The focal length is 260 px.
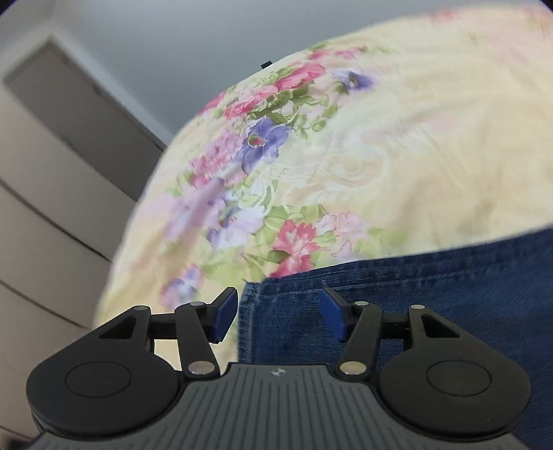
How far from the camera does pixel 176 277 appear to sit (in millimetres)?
320

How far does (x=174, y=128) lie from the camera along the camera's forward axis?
7.773 feet

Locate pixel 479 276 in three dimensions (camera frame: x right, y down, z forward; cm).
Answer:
(13.5, 3.0, 13.3)

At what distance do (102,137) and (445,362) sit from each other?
2.470 m

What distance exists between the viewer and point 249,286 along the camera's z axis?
7.94 inches

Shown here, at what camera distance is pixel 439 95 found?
0.239 meters

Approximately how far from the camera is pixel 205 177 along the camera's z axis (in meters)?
0.407

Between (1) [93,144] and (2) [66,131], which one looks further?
(1) [93,144]

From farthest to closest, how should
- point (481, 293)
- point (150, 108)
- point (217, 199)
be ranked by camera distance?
point (150, 108) > point (217, 199) > point (481, 293)

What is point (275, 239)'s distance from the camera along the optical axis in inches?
10.26

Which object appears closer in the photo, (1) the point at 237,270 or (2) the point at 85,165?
(1) the point at 237,270

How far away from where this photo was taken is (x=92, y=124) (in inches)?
65.46

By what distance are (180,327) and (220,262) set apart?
0.697 feet

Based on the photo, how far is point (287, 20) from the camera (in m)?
1.253

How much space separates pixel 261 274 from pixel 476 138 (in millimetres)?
260

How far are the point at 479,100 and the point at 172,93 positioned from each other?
7.860ft

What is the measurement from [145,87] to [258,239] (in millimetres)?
2452

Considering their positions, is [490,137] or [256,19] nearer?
[490,137]

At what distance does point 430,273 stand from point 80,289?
1.531 meters

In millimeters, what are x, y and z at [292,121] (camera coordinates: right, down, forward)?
(23, -168, 367)

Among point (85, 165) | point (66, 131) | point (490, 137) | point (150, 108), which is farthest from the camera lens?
point (150, 108)

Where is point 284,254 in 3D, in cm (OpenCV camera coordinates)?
(0.6, 2.1, 24.4)

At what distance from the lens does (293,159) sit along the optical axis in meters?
0.313
